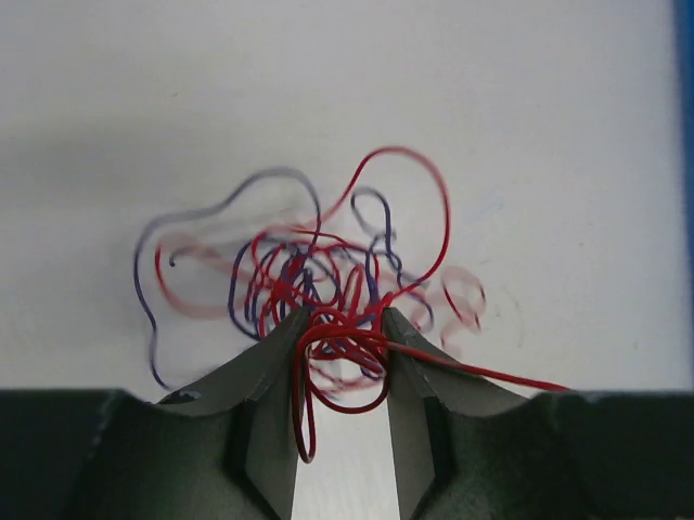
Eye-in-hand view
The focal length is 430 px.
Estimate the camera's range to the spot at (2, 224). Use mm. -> Maybe 174 mm.
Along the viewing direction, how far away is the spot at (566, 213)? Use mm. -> I'd estimate 290 mm.
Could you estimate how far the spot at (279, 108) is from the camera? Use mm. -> 212 mm or so.
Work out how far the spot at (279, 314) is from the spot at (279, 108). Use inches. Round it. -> That's roughly 4 in.
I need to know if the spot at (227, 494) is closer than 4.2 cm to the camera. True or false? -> False.
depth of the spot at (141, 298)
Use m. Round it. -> Approximately 0.20 m.
